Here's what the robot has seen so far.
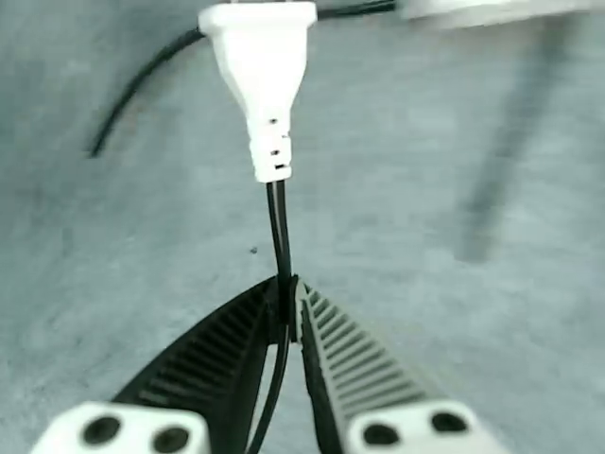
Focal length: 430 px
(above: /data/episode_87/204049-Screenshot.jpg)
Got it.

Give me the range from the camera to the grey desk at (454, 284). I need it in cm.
17.8 cm
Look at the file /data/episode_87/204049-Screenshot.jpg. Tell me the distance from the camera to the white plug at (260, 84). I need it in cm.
10.5 cm
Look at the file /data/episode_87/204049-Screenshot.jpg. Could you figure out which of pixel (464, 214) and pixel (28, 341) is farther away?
Pixel (28, 341)
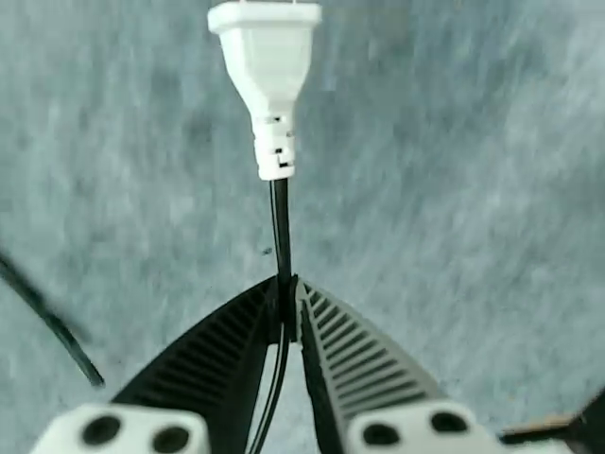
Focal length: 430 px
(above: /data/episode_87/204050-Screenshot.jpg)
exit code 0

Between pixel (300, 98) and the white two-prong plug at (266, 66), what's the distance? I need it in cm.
2.7 cm
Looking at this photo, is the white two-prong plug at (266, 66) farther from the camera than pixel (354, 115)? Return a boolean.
False
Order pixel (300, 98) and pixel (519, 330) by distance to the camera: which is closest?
Pixel (300, 98)
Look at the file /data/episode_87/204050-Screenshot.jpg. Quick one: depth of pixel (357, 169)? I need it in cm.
14.2 cm
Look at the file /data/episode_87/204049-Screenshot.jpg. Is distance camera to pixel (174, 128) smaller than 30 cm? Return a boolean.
True
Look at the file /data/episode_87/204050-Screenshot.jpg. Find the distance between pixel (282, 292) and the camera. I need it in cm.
12.9 cm
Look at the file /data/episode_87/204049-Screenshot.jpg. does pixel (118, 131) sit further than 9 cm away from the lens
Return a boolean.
True
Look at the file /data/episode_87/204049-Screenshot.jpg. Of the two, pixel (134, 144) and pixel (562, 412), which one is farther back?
Pixel (562, 412)
